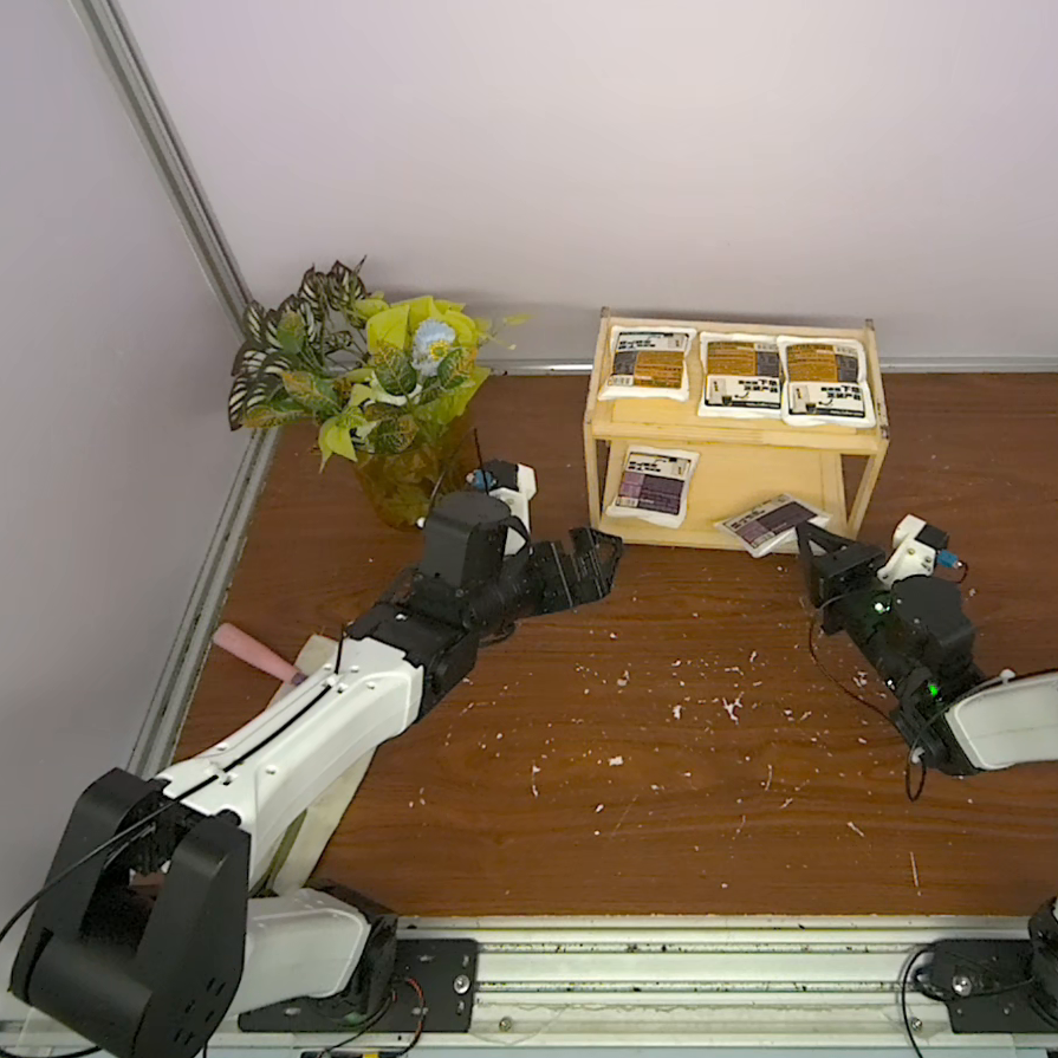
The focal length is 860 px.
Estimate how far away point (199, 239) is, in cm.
106.8
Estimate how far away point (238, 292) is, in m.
1.144
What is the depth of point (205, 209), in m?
1.058
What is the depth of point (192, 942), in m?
0.413
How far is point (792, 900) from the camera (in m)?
0.799
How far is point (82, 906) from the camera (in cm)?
42.5
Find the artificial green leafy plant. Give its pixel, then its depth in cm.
(330, 355), 102.5 cm
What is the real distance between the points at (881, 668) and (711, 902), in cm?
27.2
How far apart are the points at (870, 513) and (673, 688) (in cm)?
29.0
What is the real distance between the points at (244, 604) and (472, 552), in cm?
50.1
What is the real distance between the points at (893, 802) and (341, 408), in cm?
69.3
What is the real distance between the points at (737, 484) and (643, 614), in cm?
20.9
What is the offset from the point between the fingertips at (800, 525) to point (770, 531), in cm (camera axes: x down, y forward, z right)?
0.8, 2.0, -2.9
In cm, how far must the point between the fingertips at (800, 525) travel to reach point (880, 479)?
9.6
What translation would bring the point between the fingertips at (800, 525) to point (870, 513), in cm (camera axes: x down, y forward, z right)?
-0.9, 4.3, 8.6
